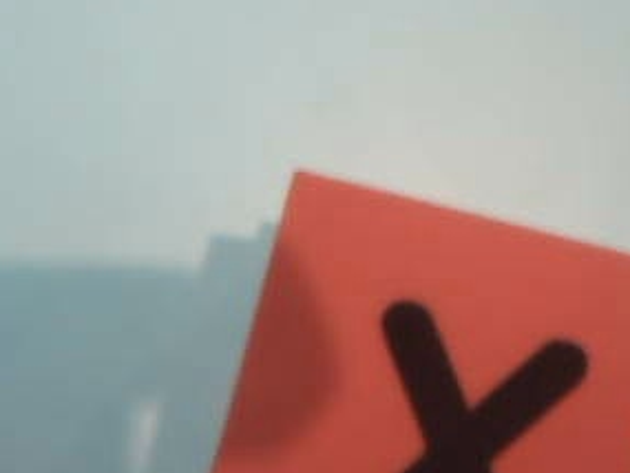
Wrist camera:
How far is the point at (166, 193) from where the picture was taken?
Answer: around 22.6 centimetres
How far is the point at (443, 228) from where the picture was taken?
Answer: around 12.5 centimetres
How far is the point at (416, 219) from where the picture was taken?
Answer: around 12.5 centimetres
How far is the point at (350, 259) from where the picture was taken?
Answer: around 12.4 centimetres
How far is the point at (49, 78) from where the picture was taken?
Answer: around 22.8 centimetres
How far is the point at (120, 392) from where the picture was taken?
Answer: around 22.3 centimetres
